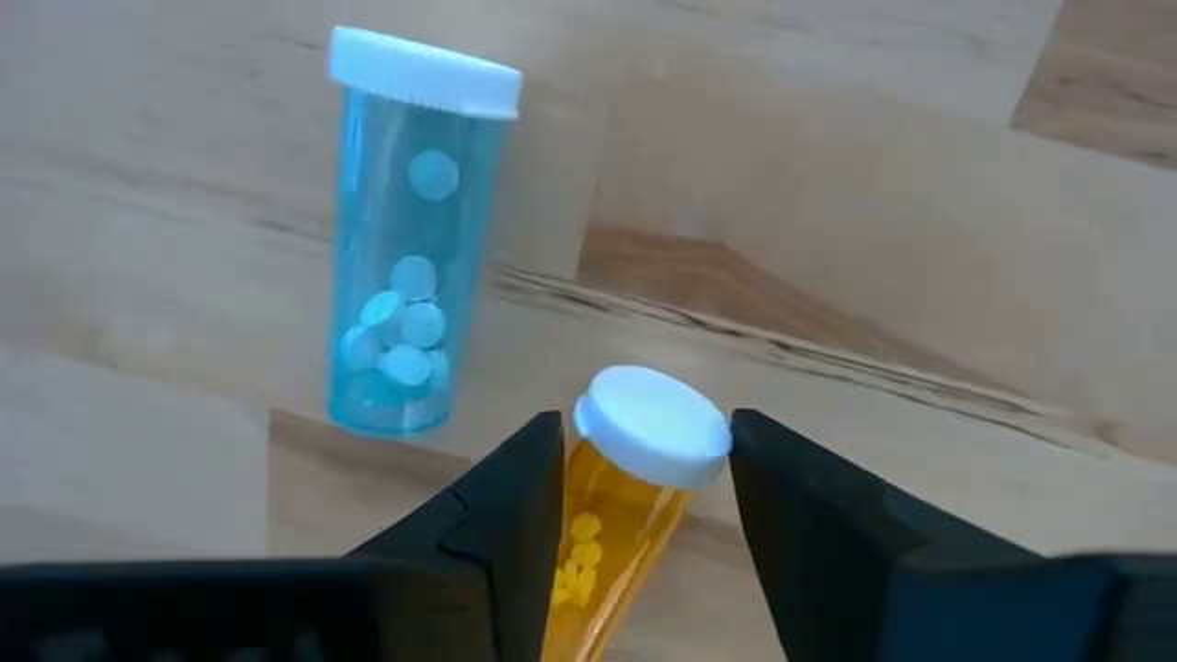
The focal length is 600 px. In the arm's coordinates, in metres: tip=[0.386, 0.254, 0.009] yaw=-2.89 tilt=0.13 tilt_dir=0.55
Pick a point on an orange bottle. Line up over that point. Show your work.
Orange bottle: pixel (617, 506)
Going straight down, the gripper lands at: (658, 432)
Gap right in the picture ≈ -0.007 m
Gap up in the picture ≈ -0.014 m
Picture right, in the arm's axes = (cos(yaw), sin(yaw)) = (cos(-2.89), sin(-2.89)) = (-0.969, -0.249)
Picture up, in the arm's axes = (-sin(yaw), cos(yaw)) = (0.249, -0.969)
Move = gap right · picture right + gap up · picture up = -0.007 · (-0.969, -0.249) + (-0.014) · (0.249, -0.969) = (0.003, 0.015) m
Goal = tip + move = (0.386, 0.254) + (0.003, 0.015) = (0.389, 0.269) m
Length of the move = √(0.003² + 0.015²) = 0.015 m
Lined up already (within 0.02 m)? 0.015 < 0.02, so yes
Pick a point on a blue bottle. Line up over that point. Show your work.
Blue bottle: pixel (409, 249)
Going straight down, the gripper lands at: (658, 432)
Gap right in the picture ≈ -0.044 m
Gap up in the picture ≈ 0.032 m
Picture right, in the arm's axes = (cos(yaw), sin(yaw)) = (cos(-2.89), sin(-2.89)) = (-0.969, -0.249)
Picture up, in the arm's axes = (-sin(yaw), cos(yaw)) = (0.249, -0.969)
Move = gap right · picture right + gap up · picture up = -0.044 · (-0.969, -0.249) + 0.032 · (0.249, -0.969) = (0.051, -0.020) m
Goal = tip + move = (0.386, 0.254) + (0.051, -0.020) = (0.437, 0.234) m
Length of the move = √(0.051² + (-0.020)²) = 0.055 m
Lined up already (within 0.02 m)? 0.055 ≥ 0.02, so no
